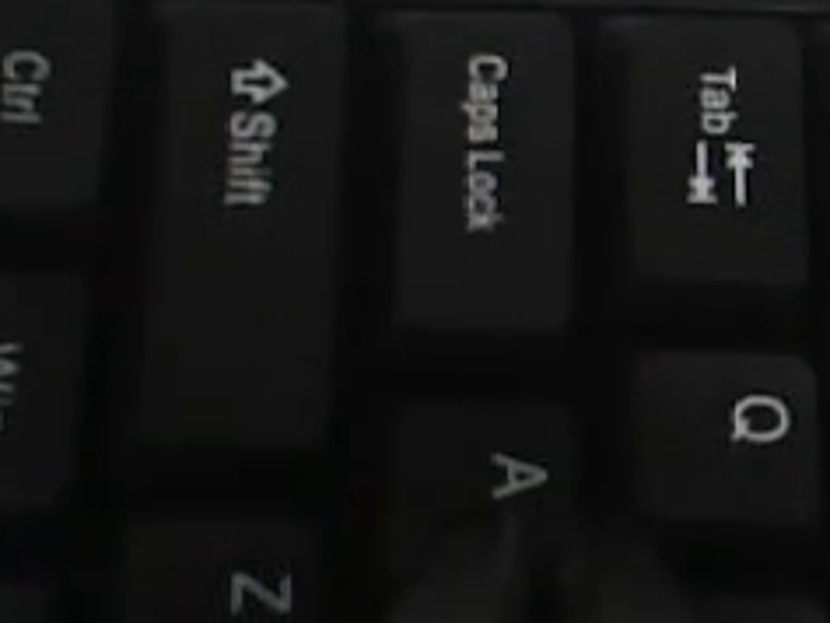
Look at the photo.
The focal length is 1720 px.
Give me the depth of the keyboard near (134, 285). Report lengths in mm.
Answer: 135
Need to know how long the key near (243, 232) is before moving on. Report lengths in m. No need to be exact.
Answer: 0.04
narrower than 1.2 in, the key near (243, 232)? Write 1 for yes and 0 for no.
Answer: 1
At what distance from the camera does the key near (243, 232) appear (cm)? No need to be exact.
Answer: 14
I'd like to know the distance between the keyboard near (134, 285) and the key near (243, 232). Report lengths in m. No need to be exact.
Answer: 0.01
